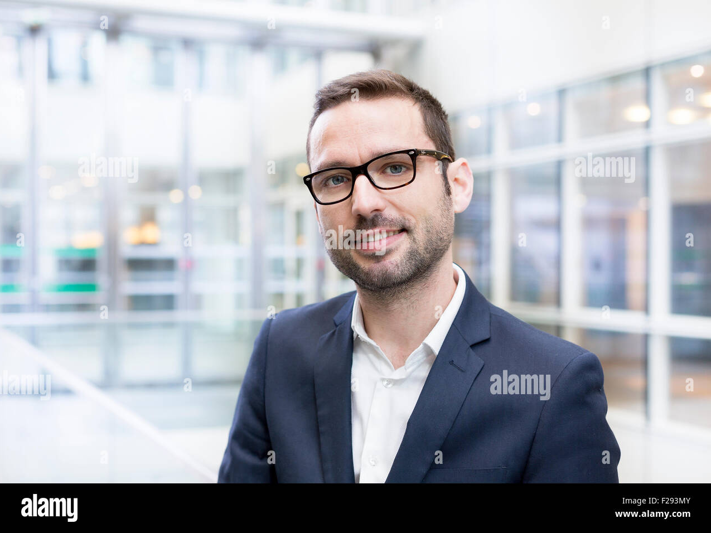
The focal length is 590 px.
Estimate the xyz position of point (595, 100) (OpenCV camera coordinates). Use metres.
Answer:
(1.82, -1.26, 4.51)

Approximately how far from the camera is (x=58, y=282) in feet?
21.8

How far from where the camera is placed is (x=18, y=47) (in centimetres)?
643

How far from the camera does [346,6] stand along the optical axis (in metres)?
6.52

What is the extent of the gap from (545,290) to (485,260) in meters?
0.70

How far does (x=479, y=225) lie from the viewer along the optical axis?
17.3 ft

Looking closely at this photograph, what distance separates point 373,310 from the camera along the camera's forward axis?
122cm

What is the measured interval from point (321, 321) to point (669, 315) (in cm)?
374

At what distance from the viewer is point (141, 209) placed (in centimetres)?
682

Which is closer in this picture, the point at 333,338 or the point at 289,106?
the point at 333,338

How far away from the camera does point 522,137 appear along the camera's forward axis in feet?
16.5

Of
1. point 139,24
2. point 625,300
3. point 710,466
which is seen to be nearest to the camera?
point 710,466

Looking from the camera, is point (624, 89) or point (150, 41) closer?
point (624, 89)

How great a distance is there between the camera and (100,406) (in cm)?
232

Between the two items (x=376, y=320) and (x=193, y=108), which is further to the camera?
(x=193, y=108)

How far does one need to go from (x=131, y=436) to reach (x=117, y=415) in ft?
0.68

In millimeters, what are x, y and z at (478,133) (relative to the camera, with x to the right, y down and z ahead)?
(987, -1065, 4757)

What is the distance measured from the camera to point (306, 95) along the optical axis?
705 centimetres

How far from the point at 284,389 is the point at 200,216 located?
6.10m

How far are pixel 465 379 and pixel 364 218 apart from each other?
1.17ft

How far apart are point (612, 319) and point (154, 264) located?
4.93 m

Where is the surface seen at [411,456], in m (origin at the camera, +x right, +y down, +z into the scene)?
(0.10, 0.35, 1.08)

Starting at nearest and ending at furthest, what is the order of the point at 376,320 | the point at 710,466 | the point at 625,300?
the point at 376,320 < the point at 710,466 < the point at 625,300
